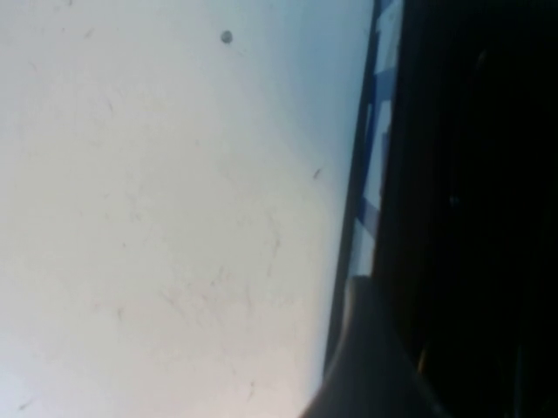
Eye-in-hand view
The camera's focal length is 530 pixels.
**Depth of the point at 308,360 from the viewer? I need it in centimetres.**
16.9

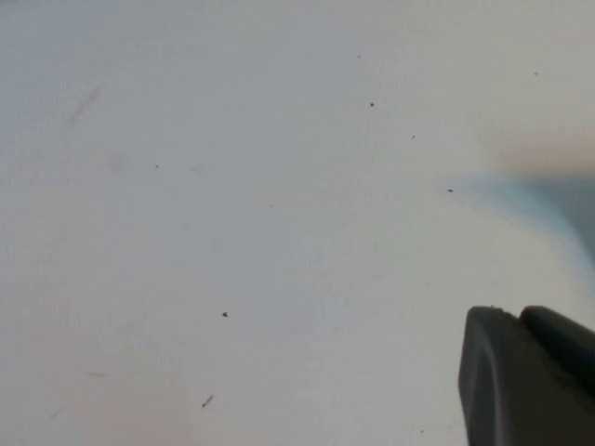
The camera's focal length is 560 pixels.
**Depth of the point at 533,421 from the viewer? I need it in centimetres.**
7.2

